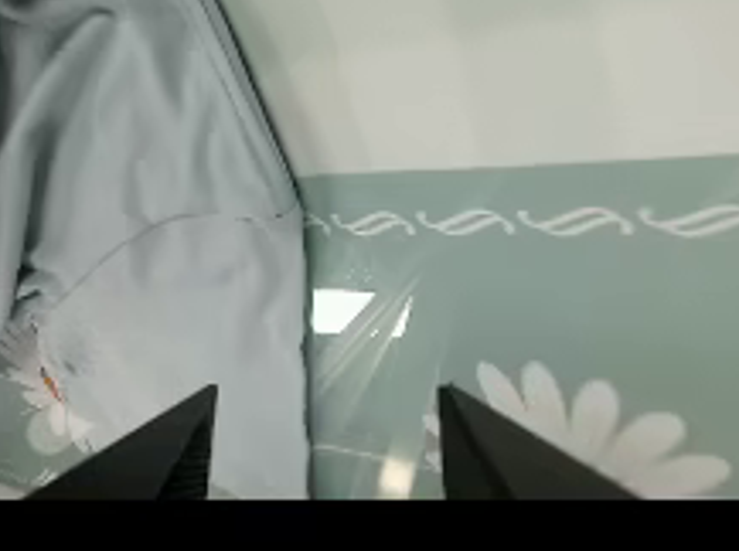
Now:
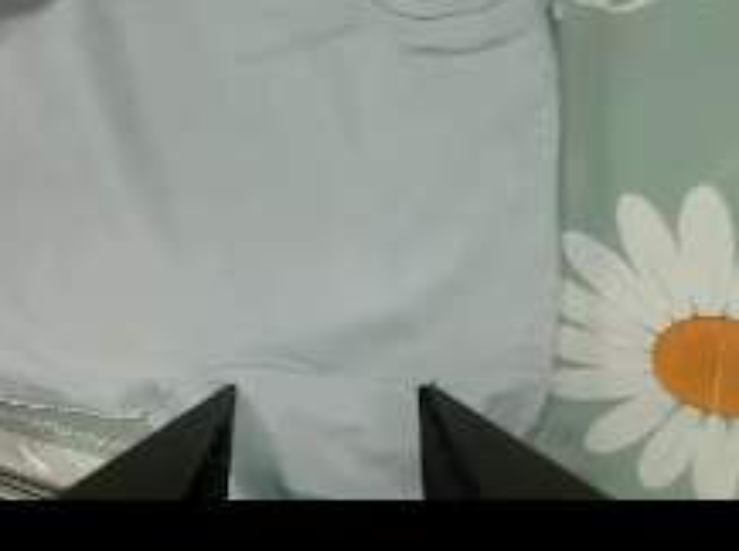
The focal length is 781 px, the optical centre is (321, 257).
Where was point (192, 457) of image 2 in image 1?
on the gripper
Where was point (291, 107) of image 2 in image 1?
[231, 268]
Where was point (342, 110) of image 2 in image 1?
[269, 274]
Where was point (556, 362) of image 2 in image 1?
hidden
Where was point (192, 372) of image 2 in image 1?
hidden
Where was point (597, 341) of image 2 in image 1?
hidden
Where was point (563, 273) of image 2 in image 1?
hidden
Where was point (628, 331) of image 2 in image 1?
hidden
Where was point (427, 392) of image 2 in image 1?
on the gripper
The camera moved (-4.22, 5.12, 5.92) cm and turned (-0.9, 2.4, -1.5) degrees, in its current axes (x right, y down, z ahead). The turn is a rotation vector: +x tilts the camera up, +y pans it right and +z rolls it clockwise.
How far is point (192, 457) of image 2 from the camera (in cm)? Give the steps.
Match in image 1: it moves with the camera, so can't triangulate
Depth by eye ≈ 14.9 cm
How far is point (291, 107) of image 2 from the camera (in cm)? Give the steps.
Match in image 1: (231, 268)
Lens distortion: small
Without the rotation = (231, 268) rotated by (0.9, -2.4, 1.5) degrees = (198, 253)
Parallax in y = 253 - 107 = 146 px
Pixels from centre = 253 - 257 = -4 px
Depth = (focal length × move down - pixels from centre × move ahead) / parallax = (781 × 5.12 - (-4) × 5.92) / 146 = (3998.72 - (-23.68)) / 146 = 4022.4 / 146 = 27.6 cm
